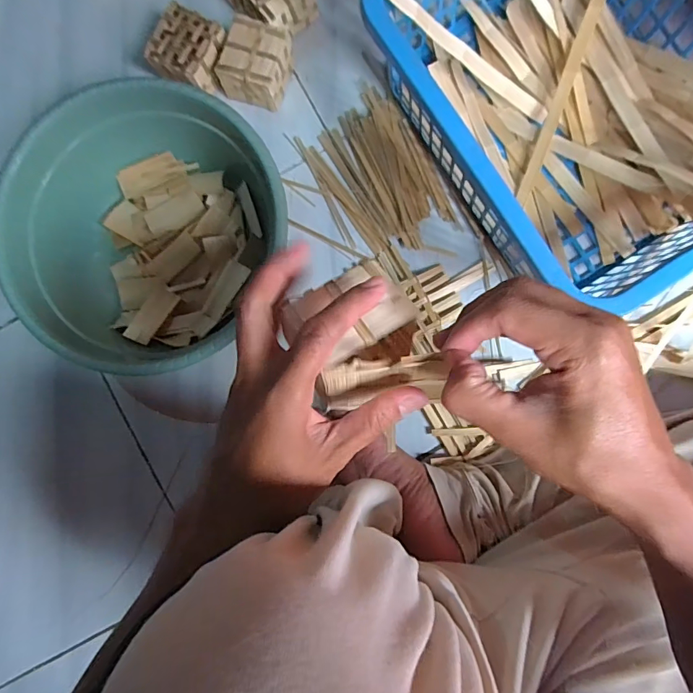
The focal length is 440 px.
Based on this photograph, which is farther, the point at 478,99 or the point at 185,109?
the point at 478,99

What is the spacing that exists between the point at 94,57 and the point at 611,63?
0.62 m

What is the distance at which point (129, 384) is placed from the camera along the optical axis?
1.833ft

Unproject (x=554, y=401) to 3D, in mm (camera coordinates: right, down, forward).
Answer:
(99, 27, 206)

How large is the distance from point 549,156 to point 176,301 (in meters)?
0.47

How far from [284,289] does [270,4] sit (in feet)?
1.47

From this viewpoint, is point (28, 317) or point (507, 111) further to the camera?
point (507, 111)

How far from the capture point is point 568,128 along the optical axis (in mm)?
526

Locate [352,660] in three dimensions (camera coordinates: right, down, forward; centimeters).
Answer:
(0.2, 8.5, 11.7)

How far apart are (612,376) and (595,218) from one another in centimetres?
42.0

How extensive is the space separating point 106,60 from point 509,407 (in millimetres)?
647

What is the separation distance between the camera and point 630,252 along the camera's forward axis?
0.52 meters

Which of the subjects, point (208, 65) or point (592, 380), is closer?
point (592, 380)

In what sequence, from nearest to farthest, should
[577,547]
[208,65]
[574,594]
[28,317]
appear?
[574,594], [577,547], [28,317], [208,65]

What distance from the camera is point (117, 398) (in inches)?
21.89

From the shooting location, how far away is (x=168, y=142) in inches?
20.82

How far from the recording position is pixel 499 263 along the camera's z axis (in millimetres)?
539

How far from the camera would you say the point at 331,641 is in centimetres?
11.8

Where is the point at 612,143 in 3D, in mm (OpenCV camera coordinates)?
(313, -238, 515)

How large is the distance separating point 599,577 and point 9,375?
2.252ft

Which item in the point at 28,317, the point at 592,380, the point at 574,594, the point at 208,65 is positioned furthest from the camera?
the point at 208,65

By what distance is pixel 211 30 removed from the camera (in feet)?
1.71

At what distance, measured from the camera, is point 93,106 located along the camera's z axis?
46.7 cm
